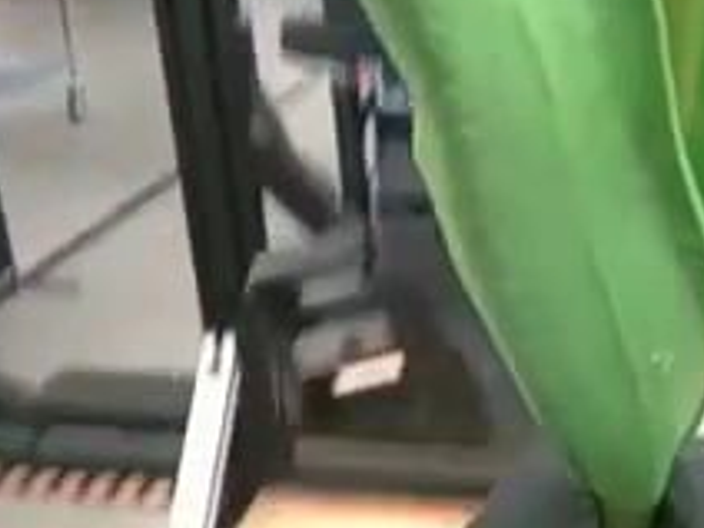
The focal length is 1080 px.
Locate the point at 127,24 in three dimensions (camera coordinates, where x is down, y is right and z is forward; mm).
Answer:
(-1072, -976, 5060)

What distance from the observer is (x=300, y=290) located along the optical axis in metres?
0.292

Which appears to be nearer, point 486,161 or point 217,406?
point 486,161

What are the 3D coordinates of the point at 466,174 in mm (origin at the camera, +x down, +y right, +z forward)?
(-7, 9, 82)

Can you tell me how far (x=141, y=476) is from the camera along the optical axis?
0.715 meters

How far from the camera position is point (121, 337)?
292.7 centimetres

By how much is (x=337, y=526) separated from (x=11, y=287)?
282.6 cm

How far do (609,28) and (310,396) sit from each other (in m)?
0.235

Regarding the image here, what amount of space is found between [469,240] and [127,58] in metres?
5.199

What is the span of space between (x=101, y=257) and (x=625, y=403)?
346.8 cm

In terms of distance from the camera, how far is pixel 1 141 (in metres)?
4.453

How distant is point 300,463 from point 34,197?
3.426 metres

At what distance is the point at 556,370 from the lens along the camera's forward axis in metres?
0.086

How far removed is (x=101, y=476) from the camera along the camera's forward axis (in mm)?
731

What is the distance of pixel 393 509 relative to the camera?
0.662 metres

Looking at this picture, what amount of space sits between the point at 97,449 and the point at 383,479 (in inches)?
7.57

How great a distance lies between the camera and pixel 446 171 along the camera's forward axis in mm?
83

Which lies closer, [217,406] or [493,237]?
[493,237]

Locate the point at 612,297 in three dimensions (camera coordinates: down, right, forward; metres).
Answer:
(0.003, 0.021, 0.084)

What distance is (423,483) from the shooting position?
0.668m
